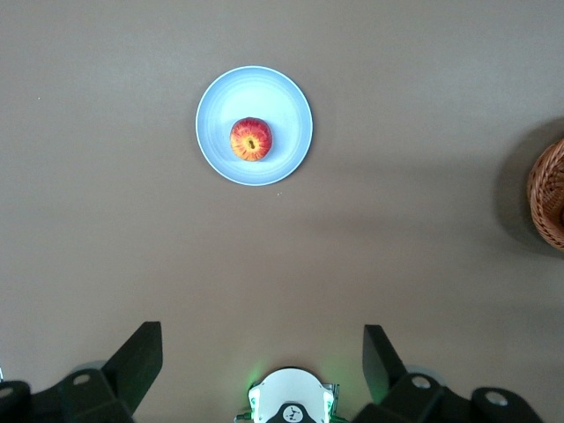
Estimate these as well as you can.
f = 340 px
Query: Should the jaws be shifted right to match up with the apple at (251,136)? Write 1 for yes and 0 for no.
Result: 0
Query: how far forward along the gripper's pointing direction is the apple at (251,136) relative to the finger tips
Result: 39.8 cm.
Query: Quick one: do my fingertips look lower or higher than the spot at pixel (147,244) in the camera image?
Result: Lower.
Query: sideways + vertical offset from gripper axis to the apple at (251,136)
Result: Left: 4.4 cm, up: 15.5 cm.
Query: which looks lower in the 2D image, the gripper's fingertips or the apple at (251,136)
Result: The gripper's fingertips.
